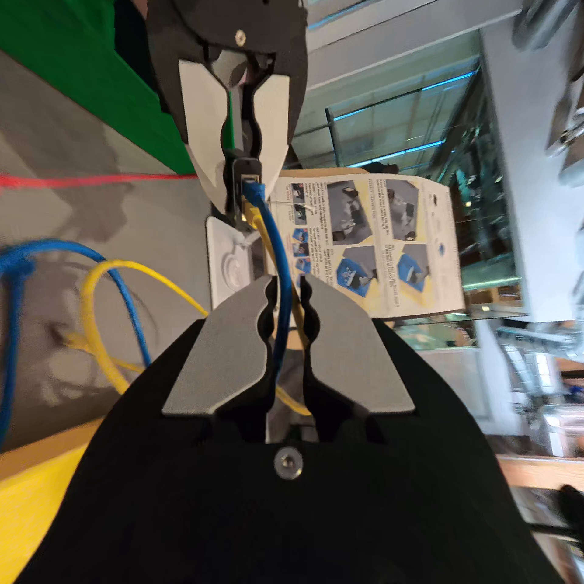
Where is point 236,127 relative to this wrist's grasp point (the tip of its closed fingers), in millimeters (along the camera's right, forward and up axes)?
(-155, 549, 458)

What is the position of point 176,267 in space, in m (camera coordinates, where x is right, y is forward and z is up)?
(-0.194, 0.412, 0.042)

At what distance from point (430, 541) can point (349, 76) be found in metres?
3.985

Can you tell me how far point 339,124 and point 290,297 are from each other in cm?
489.5

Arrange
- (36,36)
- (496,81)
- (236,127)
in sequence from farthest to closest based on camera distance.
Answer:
(496,81)
(236,127)
(36,36)

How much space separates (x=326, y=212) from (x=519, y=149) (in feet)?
9.812

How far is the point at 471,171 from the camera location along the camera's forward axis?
3622 mm

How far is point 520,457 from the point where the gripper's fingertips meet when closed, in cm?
331.0

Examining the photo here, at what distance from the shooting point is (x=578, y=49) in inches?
86.27

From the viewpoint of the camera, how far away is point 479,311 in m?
3.321

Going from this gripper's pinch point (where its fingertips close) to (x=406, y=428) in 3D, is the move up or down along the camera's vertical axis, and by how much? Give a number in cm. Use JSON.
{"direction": "down", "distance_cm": 4.0}

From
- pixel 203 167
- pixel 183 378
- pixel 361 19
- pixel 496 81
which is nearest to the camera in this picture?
pixel 183 378

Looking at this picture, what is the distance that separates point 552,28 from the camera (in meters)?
2.104

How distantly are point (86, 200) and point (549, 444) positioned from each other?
146.84 inches

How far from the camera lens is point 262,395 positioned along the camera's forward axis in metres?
0.071

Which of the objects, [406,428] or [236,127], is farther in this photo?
[236,127]

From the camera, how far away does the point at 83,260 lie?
27.6 cm

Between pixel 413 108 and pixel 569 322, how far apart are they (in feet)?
11.943

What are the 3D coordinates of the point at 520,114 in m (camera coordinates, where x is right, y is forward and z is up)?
(2.143, 2.297, 1.667)

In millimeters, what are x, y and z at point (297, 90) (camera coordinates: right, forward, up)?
(4, 171, 141)

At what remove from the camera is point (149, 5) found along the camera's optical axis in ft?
0.399

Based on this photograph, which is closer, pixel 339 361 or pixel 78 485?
pixel 78 485

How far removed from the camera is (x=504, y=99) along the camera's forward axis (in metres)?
2.339

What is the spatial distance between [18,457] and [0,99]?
12.21 inches

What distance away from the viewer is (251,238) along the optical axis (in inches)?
22.41

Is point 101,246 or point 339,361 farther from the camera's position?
point 101,246

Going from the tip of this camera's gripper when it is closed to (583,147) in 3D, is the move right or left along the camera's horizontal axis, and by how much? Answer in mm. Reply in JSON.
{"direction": "right", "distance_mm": 2568}
